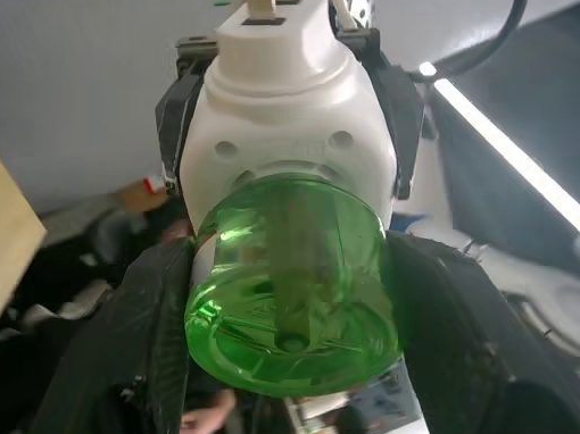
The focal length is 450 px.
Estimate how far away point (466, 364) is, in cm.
6.3
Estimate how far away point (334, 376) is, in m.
0.09
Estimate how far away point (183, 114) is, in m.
0.13
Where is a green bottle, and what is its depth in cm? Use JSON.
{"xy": [289, 318], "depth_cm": 8.1}
